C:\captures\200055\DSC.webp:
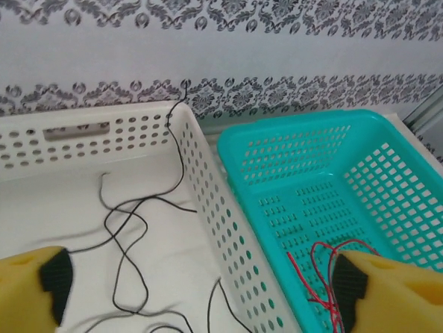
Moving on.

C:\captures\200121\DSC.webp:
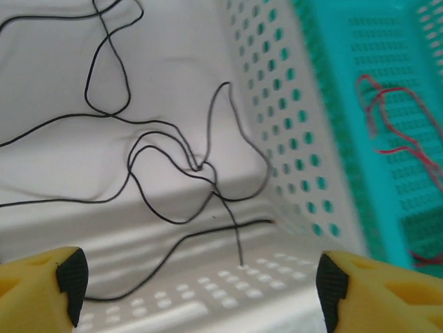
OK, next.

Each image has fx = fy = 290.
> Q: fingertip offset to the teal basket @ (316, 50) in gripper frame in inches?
2.6 to the right / 2.1 up / 4.3 forward
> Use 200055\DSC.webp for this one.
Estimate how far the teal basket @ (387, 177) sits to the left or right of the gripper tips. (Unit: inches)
9.7 to the right
